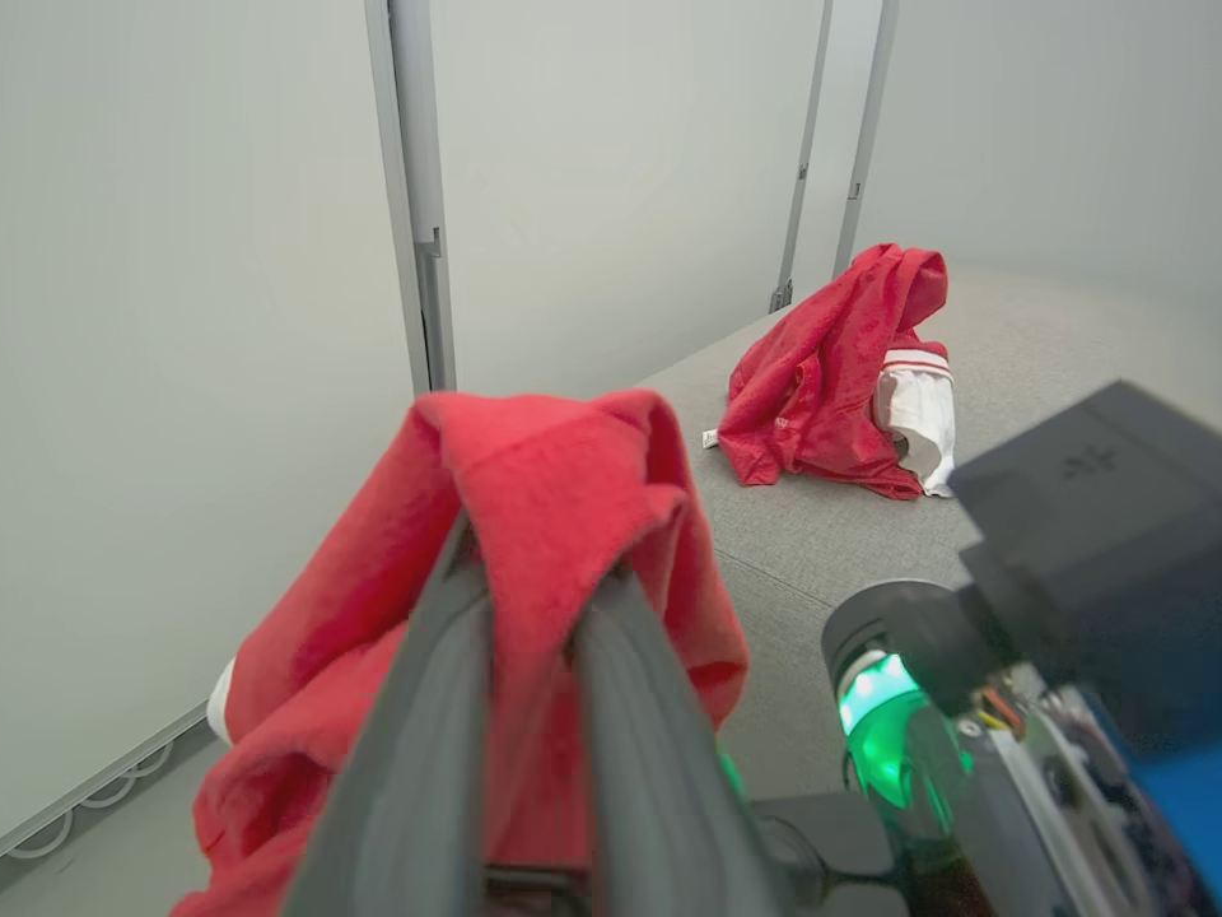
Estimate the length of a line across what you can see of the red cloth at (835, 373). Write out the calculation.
Real span ≈ 16.4 cm
Opposite edges: (818, 476), (854, 260)
Span in pixels = √((854 − 818)² + (476 − 260)²) = 219 px
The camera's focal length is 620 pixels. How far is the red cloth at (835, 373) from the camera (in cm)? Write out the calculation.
Depth = focal length × real span / span in pixels = 620 × 16.4 / 219 = 46.4 cm
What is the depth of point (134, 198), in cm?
47.8
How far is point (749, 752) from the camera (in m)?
0.456
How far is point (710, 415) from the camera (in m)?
0.588
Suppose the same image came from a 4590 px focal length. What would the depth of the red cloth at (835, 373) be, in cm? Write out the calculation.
Depth = focal length × real span / span in pixels = 4590 × 16.4 / 219 = 343.7 cm
